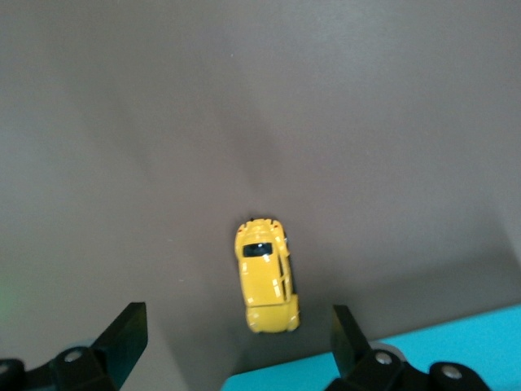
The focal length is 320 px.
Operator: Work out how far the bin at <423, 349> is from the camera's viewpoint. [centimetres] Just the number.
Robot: 24.6
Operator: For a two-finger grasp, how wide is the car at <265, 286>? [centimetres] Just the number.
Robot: 4.4
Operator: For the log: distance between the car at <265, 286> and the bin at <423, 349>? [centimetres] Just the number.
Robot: 13.4
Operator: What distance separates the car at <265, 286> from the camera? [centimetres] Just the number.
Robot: 26.3
